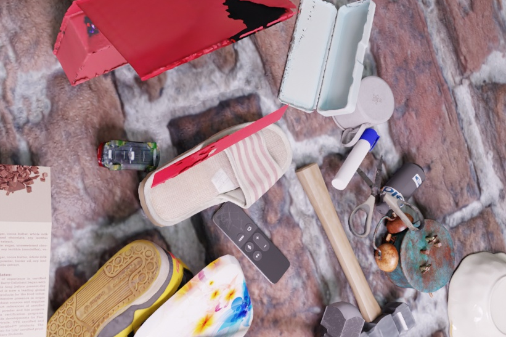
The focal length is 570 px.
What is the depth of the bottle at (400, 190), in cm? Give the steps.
Edge pixels: (419, 165), (378, 212)
Physical span across the view ~ 10.6 cm
Span in the image = sqrt((419 - 378)**2 + (212 - 165)**2) = 62 px
Depth = focal length * physical span / span in the image = 570 * 10.6 / 62 = 97.5 cm
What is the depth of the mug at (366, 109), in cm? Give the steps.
Edge pixels: (387, 84), (341, 142)
Physical span across the view ~ 12.3 cm
Span in the image = sqrt((387 - 341)**2 + (142 - 84)**2) = 74 px
Depth = focal length * physical span / span in the image = 570 * 12.3 / 74 = 94.7 cm
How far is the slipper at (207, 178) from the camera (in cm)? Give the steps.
Edge pixels: (148, 219), (287, 137)
Physical span across the view ~ 23.2 cm
Span in the image = sqrt((287 - 148)**2 + (219 - 137)**2) = 161 px
Depth = focal length * physical span / span in the image = 570 * 23.2 / 161 = 82.1 cm
